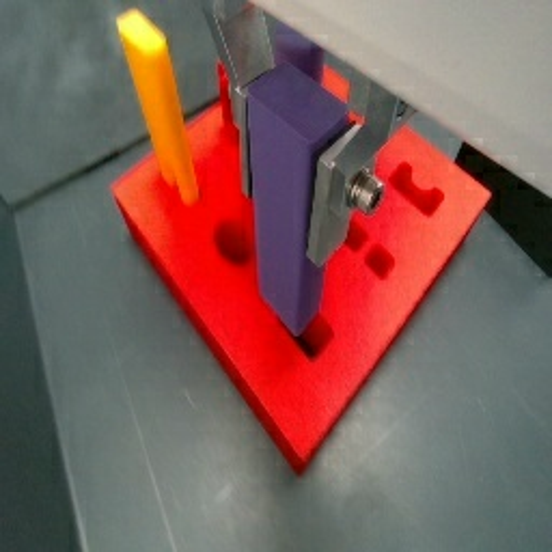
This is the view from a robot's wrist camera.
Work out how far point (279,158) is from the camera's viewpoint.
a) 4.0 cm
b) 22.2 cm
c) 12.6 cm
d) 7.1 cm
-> c) 12.6 cm
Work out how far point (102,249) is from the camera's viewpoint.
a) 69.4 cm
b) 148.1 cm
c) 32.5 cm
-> c) 32.5 cm
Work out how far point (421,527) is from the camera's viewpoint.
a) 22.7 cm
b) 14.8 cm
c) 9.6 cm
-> a) 22.7 cm
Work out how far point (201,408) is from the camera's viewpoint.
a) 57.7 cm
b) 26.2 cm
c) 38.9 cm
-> b) 26.2 cm
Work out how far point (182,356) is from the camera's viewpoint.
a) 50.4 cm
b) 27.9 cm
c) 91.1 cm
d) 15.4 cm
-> b) 27.9 cm
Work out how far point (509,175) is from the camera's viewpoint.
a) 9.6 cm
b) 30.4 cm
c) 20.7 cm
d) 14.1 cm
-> b) 30.4 cm
